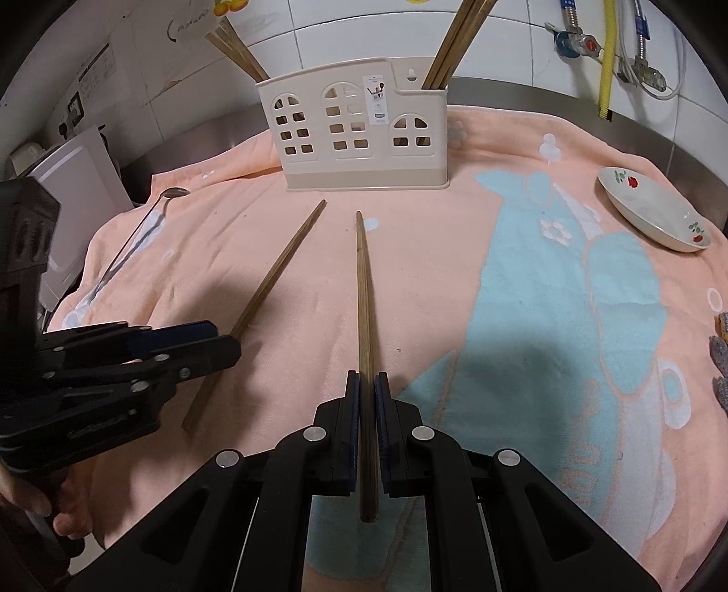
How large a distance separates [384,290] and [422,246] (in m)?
0.053

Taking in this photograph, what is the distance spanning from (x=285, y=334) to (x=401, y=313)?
7.1 cm

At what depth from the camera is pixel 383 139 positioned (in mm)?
235

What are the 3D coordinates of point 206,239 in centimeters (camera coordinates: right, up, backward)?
(-16.9, 7.5, -26.3)

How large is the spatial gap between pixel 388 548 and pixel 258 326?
147 millimetres

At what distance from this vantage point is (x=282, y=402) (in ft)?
0.447

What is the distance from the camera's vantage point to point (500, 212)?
8.90 inches

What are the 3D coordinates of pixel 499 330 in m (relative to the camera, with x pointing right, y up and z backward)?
(0.078, -0.012, -0.146)

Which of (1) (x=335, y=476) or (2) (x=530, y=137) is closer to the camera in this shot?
(1) (x=335, y=476)

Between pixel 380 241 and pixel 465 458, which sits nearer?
pixel 465 458

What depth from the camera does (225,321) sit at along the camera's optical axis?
0.180m

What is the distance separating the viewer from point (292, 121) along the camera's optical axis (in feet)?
0.776

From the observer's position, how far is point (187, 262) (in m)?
0.241

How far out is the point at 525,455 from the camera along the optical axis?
99 mm

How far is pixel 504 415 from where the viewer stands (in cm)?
11.5

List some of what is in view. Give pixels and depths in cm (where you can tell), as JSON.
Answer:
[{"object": "beige utensil holder", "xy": [355, 135], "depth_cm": 23.7}, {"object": "wooden chopstick", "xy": [364, 292], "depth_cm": 17.3}, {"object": "white board", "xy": [76, 200]}]

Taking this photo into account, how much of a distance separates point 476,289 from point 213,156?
0.471 m
